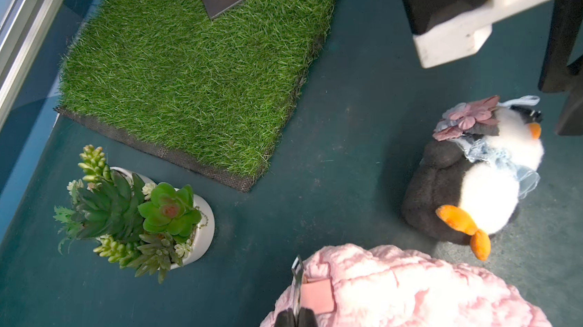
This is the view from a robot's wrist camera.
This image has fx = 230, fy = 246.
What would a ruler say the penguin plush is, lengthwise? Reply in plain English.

It's 11.3 centimetres long.

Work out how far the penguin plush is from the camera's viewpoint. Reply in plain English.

About 16.6 centimetres from the camera.

